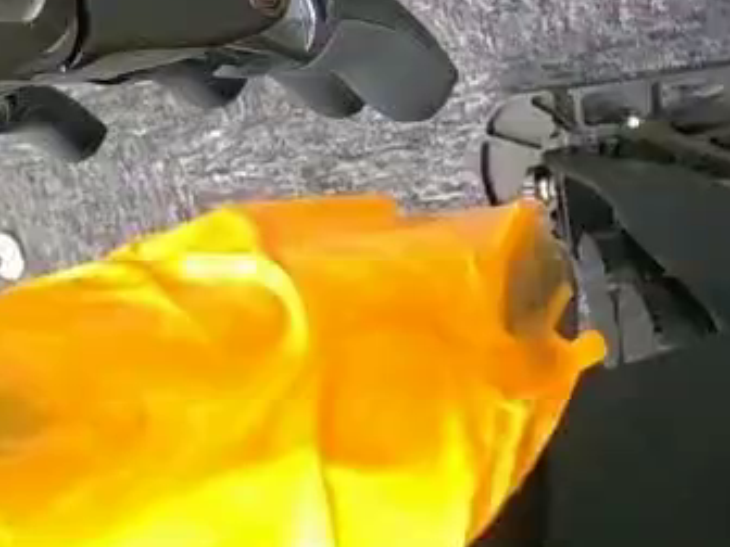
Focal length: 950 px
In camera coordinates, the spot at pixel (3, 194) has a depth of eighty-eight centimetres.
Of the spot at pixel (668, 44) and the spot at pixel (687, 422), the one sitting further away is the spot at pixel (668, 44).
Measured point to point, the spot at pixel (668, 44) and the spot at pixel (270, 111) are twenty-eight centimetres apart.
